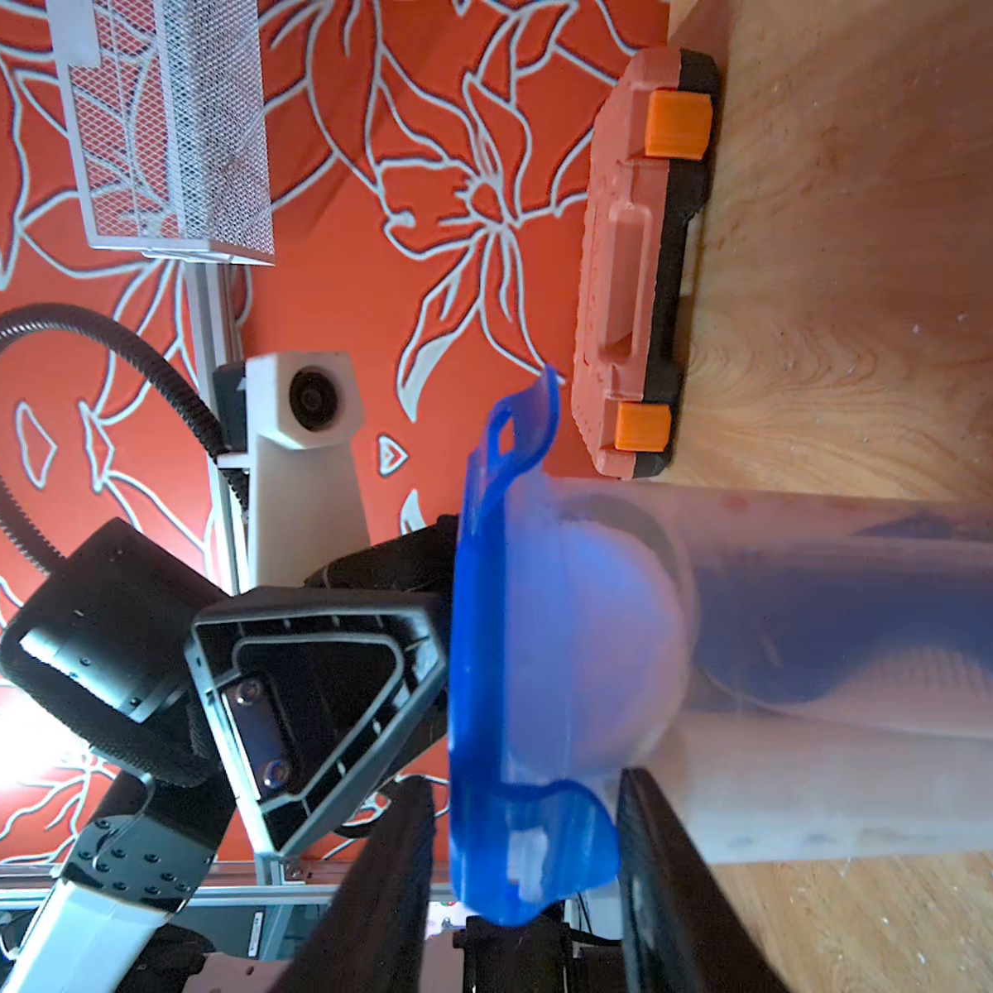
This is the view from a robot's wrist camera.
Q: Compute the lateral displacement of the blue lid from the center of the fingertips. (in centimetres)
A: Right: 0.3 centimetres
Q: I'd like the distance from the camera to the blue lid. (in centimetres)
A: About 9.0 centimetres
